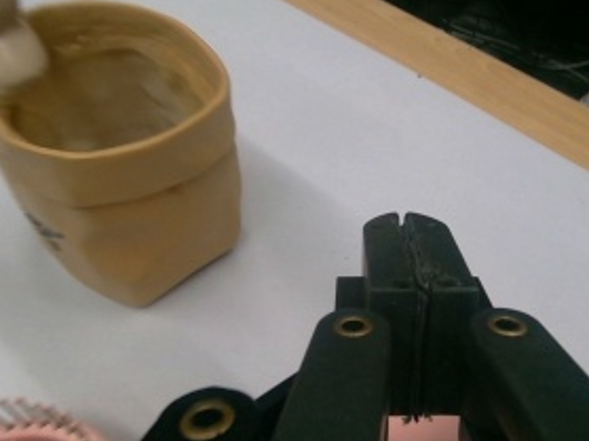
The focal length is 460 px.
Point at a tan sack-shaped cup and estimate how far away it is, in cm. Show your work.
Position in the image: (131, 207)
Endpoints: (22, 203), (222, 68)
Size in the image = sqrt((222 - 22)**2 + (203 - 68)**2) = 241 px
Real size ~ 7.0 cm
Depth = focal length * real size / size in the image = 460 * 7.0 / 241 = 13.4 cm
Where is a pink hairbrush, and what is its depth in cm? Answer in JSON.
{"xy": [9, 437], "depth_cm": 13.4}
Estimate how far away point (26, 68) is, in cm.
12.7
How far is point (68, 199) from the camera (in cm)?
12.1
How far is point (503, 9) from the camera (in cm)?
154.2
